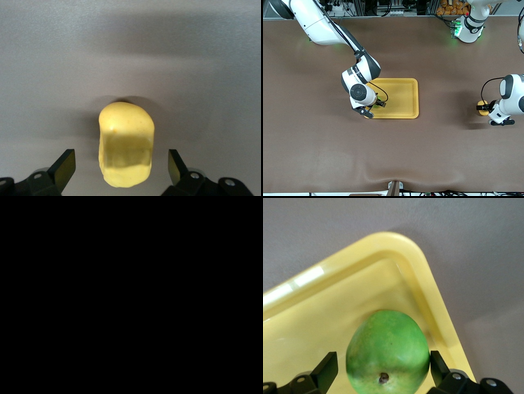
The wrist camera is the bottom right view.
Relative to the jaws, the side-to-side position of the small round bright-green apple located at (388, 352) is 0.6 centimetres right.
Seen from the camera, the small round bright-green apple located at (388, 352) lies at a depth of 12.5 centimetres.
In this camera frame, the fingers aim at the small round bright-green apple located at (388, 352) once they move up.
